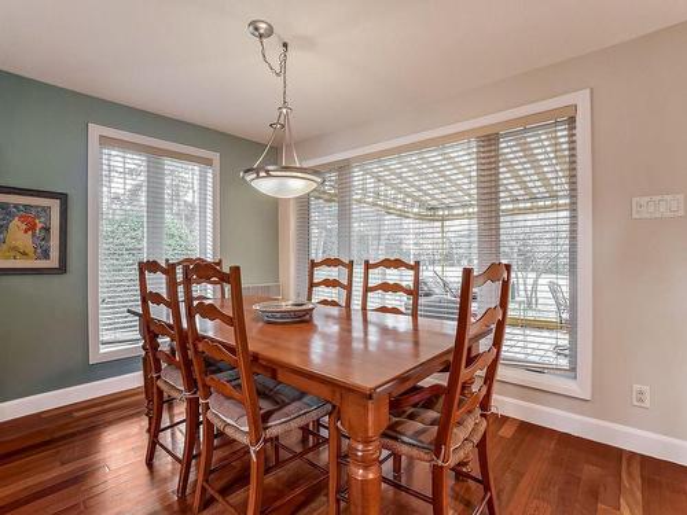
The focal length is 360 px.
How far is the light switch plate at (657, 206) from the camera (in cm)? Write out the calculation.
Edges: (631, 208), (684, 205)
Real size ≈ 29.6 cm
Size in pixels = √((684 - 631)² + (208 - 205)²) = 53 px
Depth = focal length · real size / size in pixels = 360 · 29.6 / 53 = 201.1 cm
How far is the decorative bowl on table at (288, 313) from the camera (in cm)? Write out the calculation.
Edges: (253, 308), (314, 308)
Real size ≈ 33.2 cm
Size in pixels = 314 - 253 = 61 px
Depth = focal length · real size / size in pixels = 360 · 33.2 / 61 = 195.9 cm
